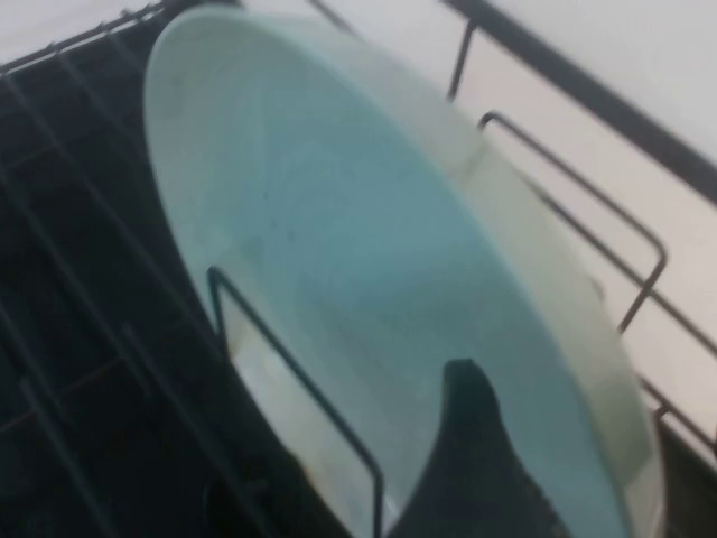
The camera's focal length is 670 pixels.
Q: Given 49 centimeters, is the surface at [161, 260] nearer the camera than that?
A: yes
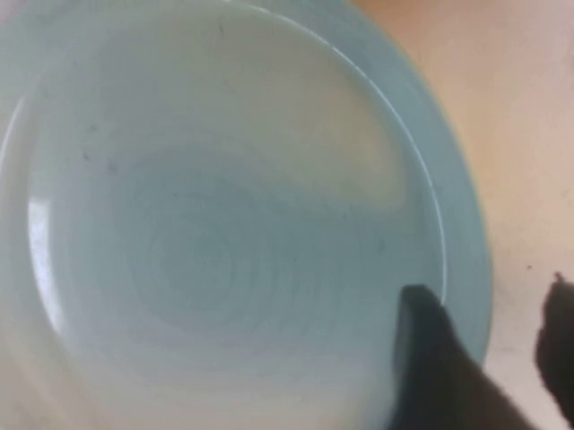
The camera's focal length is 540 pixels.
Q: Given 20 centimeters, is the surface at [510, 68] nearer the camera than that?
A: yes
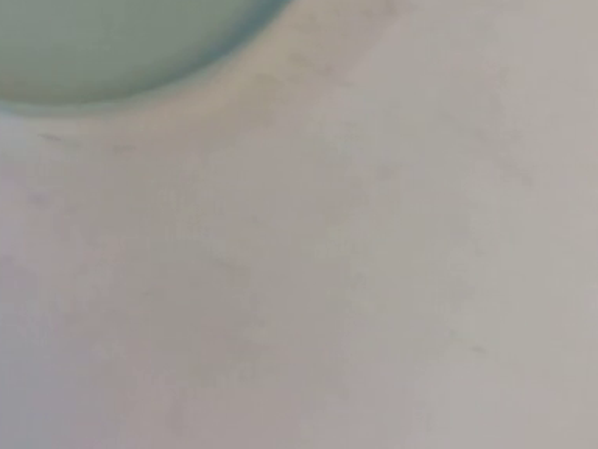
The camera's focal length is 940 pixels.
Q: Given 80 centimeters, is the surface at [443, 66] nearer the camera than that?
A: yes
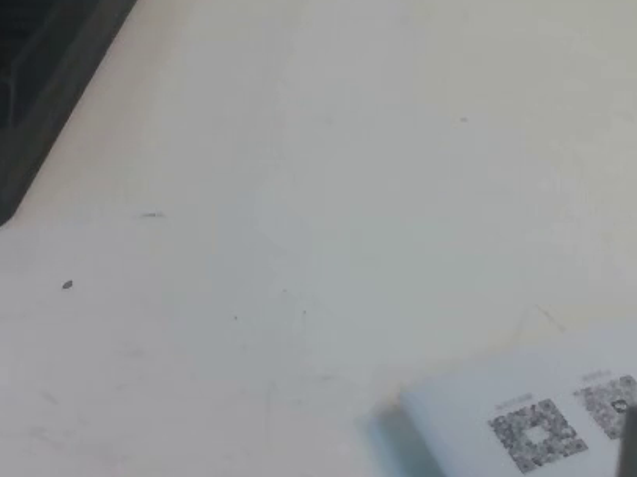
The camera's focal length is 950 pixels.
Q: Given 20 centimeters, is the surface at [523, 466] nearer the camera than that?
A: no
